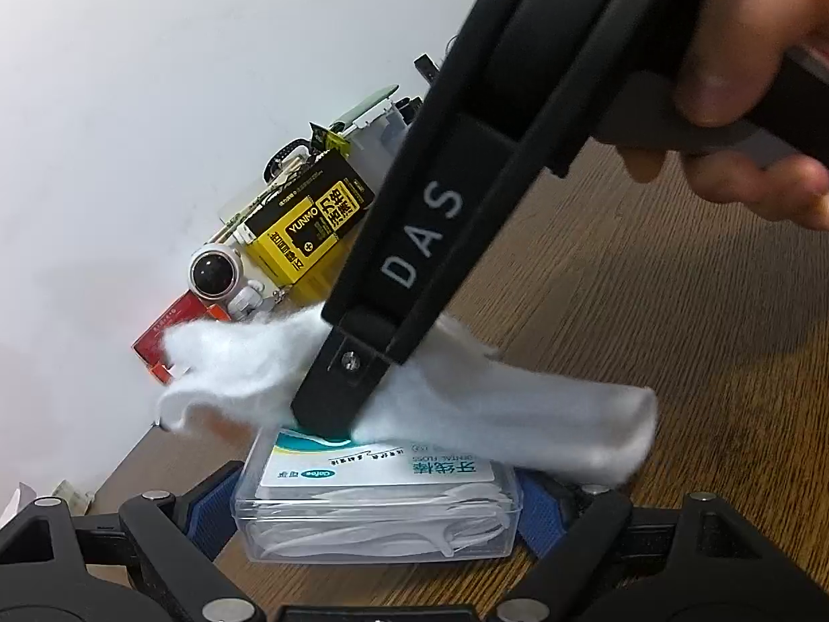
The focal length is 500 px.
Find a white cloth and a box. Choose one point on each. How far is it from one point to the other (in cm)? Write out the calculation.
White cloth: at (452, 397), depth ≈ 12.0 cm
Box: at (310, 500), depth ≈ 12.0 cm
Offset across the image ≈ 4.4 cm
Depth offset = 12.0 - 12.0 = 0.0 cm
Distance = sqrt(offset across the image^2 + depth offset^2) = sqrt(4.4^2 + 0.0^2) = 4.4 cm
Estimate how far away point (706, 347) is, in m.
0.14
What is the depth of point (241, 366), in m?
0.13
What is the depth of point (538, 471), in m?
0.12
